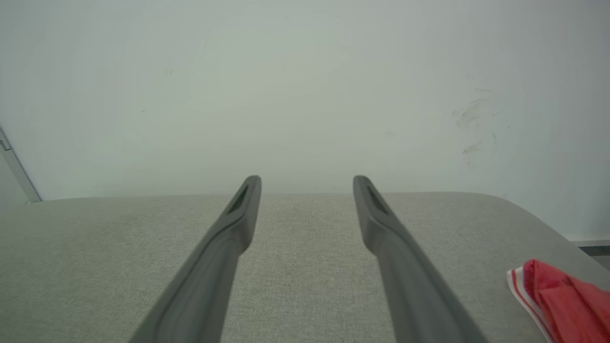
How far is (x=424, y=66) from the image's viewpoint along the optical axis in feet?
1.708

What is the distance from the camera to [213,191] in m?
0.687

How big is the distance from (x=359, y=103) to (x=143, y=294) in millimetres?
531

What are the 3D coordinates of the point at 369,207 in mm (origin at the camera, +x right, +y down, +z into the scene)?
(24, 14, 86)

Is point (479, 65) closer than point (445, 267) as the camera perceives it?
No

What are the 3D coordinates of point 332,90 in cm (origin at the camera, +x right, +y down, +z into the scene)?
(7.0, -18.8, 55.5)

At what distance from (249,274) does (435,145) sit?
538 millimetres

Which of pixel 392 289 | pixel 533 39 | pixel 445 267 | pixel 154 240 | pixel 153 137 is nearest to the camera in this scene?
pixel 392 289

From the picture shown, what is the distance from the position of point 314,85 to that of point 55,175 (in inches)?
35.29

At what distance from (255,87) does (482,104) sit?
54.2cm

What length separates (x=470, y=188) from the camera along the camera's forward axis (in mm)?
619

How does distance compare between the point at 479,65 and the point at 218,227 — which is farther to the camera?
the point at 479,65

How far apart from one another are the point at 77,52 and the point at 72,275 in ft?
1.957

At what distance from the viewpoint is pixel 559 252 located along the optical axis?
0.282m

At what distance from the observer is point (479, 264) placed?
0.267 metres

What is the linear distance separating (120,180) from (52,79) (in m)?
0.325

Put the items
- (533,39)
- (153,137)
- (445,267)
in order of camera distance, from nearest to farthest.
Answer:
(445,267)
(533,39)
(153,137)

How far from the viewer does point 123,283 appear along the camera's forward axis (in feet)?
0.872

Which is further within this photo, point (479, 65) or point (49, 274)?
point (479, 65)

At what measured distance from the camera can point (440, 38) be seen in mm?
498

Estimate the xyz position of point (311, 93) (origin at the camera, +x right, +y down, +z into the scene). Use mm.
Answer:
(19, -182, 562)

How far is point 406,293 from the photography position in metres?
0.062

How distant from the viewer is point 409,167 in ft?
2.007
